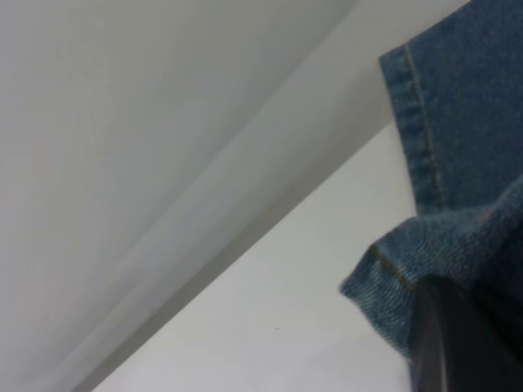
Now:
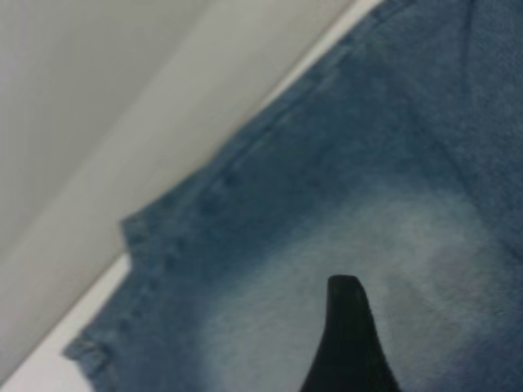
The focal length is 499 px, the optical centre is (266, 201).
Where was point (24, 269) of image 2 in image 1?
[253, 149]
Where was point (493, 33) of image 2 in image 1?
out of view
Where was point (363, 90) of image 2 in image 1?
out of view
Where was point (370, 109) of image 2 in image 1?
out of view
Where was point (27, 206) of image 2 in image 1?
[272, 74]
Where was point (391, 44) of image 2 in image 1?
out of view
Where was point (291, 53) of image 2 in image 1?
out of view
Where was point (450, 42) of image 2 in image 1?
out of view
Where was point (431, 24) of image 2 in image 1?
out of view
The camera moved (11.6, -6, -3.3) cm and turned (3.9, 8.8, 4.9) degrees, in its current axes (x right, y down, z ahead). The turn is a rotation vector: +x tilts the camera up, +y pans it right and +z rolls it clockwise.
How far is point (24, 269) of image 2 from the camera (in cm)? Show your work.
Match in image 1: (253, 149)
Lens distortion: small
With the camera's turn undone = (253, 149) rotated by (-3.9, -8.8, -4.9) degrees = (173, 187)
Disparity in x = 173 - 24 = 149 px
Pixels from centre = 173 - 266 = -93 px
Depth = (focal length * move right - pixels from centre * move ahead) / disparity = (499 * 11.6 - (-93) * (-3.3)) / 149 = (5788.4 - 306.9) / 149 = 5481.5 / 149 = 36.8 cm
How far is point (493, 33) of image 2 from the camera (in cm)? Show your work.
Match in image 1: out of view, so can't triangulate
Depth ≈ 26.5 cm
